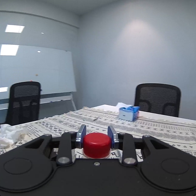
Question: Which would the camera see as farther away: the red cap at 96,145 or the whiteboard at 28,70? Answer in a sentence.
Answer: Checking the red cap at 96,145 against the whiteboard at 28,70, the farther from the camera turns out to be the whiteboard.

Question: Which would the camera see as farther away: the point at 37,51 or the point at 30,96? Answer in a sentence.
Answer: Checking the point at 37,51 against the point at 30,96, the farther from the camera turns out to be the point at 37,51.

Question: Which would the camera see as farther away: the point at 66,70 or the point at 132,141? Answer in a sentence.
Answer: Checking the point at 66,70 against the point at 132,141, the farther from the camera turns out to be the point at 66,70.

Question: Which would the camera see as farther away: the point at 84,91 or the point at 97,140? Answer in a sentence.
Answer: Checking the point at 84,91 against the point at 97,140, the farther from the camera turns out to be the point at 84,91.

Question: So how far away from us is the point at 130,43 in this picture? Use m. Answer in a sentence.
Answer: The z-distance from the camera to the point at 130,43 is 1.70 m.

Question: Judging from the image, how far is the red cap at 96,145 from the point at 132,141? Use m. Answer in a sentence.
Answer: The estimated distance from the point at 132,141 to the red cap at 96,145 is 0.03 m.

